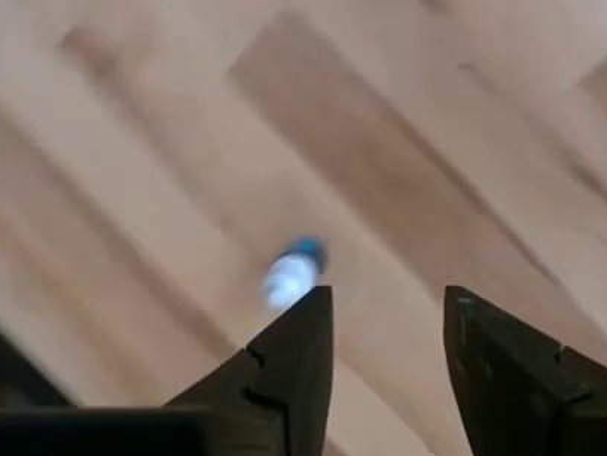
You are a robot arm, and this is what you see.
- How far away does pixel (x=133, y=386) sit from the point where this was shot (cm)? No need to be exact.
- 25 centimeters.
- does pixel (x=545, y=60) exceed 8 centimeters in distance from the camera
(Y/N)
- Y.
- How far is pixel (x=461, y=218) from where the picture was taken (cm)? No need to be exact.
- 19 centimeters.
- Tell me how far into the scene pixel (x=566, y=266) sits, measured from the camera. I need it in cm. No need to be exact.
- 19 centimeters.
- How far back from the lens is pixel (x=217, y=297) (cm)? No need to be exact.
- 23 centimeters.
